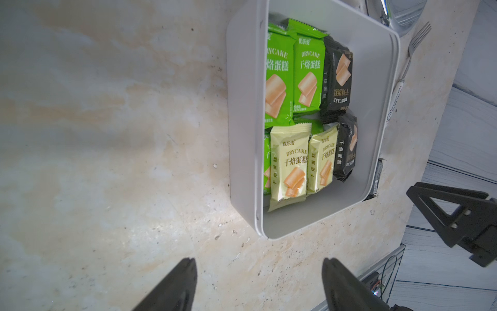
The storage box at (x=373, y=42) lies ahead of the gripper tips, along the gripper axis, by 16.1 cm.
Horizontally, the storage box is offset from the gripper to the right.
For alignment with the green cookie packet at (x=278, y=115), the direction of travel is right.
In my own camera frame, to point at the storage box I have to go up.
